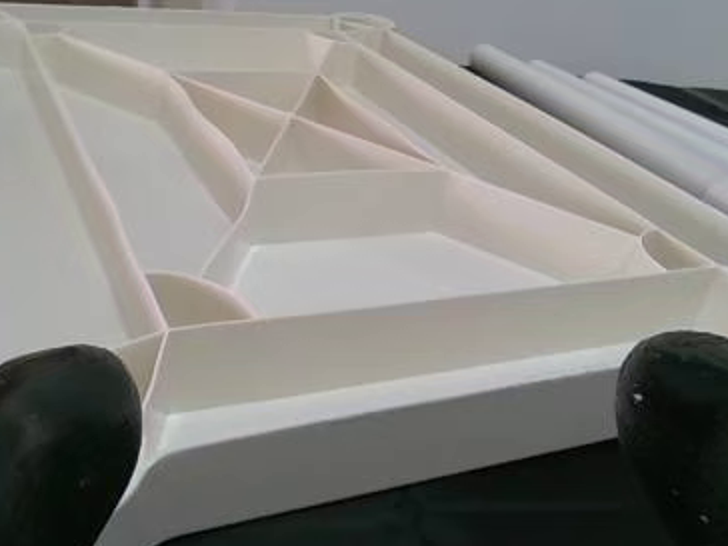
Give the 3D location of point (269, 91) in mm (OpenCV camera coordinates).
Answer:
(-54, -102, 462)

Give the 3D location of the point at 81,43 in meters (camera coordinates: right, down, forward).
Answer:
(-0.155, -0.126, 0.443)

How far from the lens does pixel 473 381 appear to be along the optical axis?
0.739 ft

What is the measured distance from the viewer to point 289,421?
0.199 metres

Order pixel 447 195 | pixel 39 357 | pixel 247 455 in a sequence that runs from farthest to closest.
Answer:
pixel 447 195, pixel 247 455, pixel 39 357

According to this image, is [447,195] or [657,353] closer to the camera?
[657,353]

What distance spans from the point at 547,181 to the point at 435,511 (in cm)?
22.0

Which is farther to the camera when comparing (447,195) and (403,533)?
(447,195)

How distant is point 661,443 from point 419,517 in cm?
13.8

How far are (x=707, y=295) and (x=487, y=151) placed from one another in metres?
0.163

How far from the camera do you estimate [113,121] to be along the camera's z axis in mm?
409

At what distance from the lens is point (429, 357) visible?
0.237 meters

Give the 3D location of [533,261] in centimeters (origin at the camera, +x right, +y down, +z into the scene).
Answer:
(7.0, -0.5, 34.7)

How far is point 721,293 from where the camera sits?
30.3cm

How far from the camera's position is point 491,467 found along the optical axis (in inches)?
9.55

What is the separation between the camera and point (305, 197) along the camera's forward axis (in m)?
0.333

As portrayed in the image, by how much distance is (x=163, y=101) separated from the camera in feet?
1.362

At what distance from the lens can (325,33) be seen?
23.04 inches

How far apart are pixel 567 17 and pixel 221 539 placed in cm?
75.6

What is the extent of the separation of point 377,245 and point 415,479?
0.432 ft

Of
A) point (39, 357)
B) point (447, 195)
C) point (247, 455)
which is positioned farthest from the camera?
point (447, 195)

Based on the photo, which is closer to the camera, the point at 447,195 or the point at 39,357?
the point at 39,357

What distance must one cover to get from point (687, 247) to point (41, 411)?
310 mm
